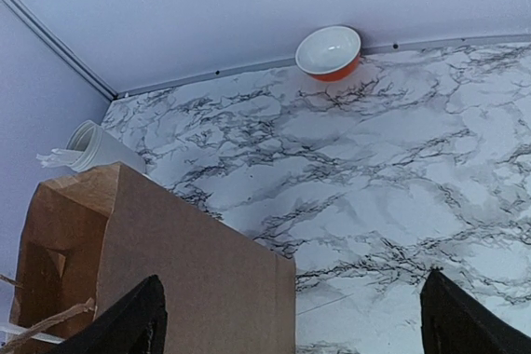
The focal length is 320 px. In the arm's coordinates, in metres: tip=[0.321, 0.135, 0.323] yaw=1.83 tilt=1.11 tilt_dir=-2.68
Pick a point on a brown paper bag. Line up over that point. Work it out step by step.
Brown paper bag: pixel (233, 291)
Spot straight below the gripper: (392, 316)
Error right in the picture: about -0.118 m
Error up in the picture: about 0.025 m
Picture right, in the arm's axes = (cos(yaw), sin(yaw)) = (cos(1.83), sin(1.83)) = (-0.256, 0.967)
Picture up, in the arm's axes = (-sin(yaw), cos(yaw)) = (-0.967, -0.256)
Move = error right * picture right + error up * picture up = -0.118 * (-0.256, 0.967) + 0.025 * (-0.967, -0.256) = (0.006, -0.121) m
Goal = tip + move = (0.321, 0.135) + (0.006, -0.121) = (0.327, 0.014) m
Length of the move = sqrt(0.006^2 + (-0.121)^2) = 0.121 m
Already lined up (within 0.02 m)? 0.121 >= 0.02, so no
